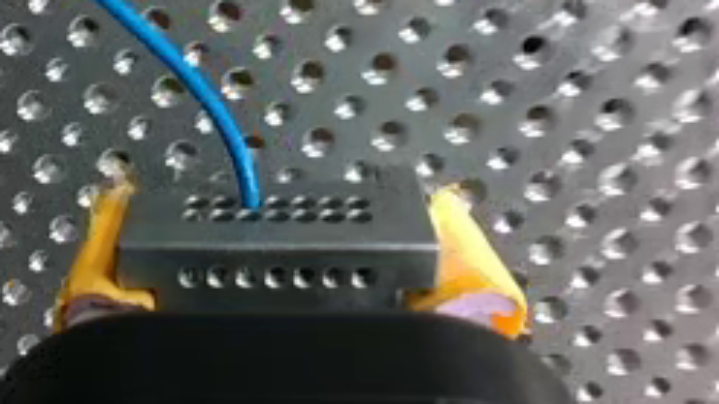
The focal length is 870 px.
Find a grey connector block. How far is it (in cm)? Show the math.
Pixel: (330, 251)
Edge pixels: (120, 239), (435, 239)
Size in pixels = 435 − 120 = 315 px
Actual size ≈ 4.0 cm
Distance from the camera = focal length × actual size ÷ size in pixels = 870 × 4.0 ÷ 315 = 11.0 cm
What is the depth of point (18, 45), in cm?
25.1
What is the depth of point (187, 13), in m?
0.239
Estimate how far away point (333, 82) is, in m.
0.242
